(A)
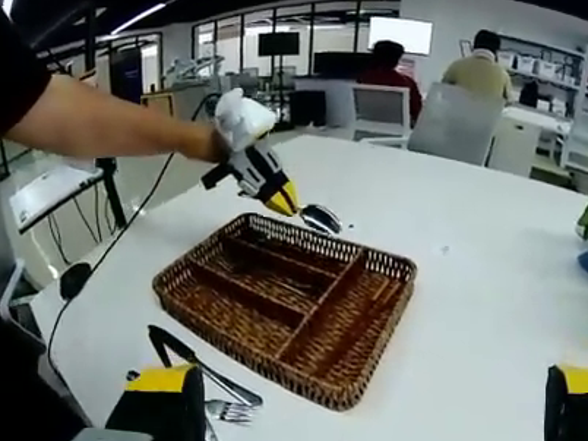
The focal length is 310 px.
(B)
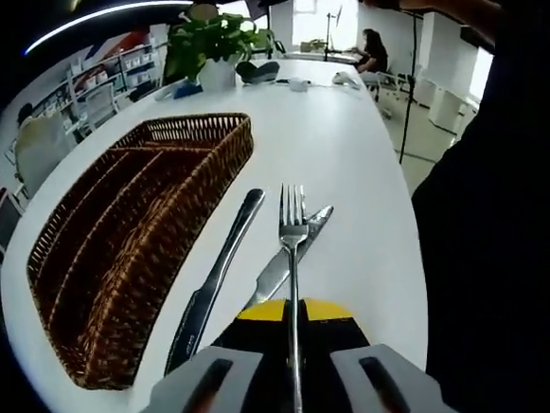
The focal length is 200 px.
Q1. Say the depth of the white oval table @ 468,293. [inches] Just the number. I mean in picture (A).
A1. 18.5

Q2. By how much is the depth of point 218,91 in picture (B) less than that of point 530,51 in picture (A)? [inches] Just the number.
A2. 99.2

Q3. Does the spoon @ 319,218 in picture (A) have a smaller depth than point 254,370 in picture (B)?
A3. No.

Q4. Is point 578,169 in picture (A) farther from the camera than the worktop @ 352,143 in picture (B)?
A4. Yes.

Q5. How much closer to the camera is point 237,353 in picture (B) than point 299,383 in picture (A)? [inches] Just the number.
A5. 10.3

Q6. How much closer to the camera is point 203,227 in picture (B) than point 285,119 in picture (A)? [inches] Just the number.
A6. 175.2

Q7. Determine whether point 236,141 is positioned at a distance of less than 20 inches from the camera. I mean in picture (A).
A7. Yes.

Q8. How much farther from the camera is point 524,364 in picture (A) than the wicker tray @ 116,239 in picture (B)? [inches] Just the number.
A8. 6.0

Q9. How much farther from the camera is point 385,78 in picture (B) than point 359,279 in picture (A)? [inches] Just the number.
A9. 54.9

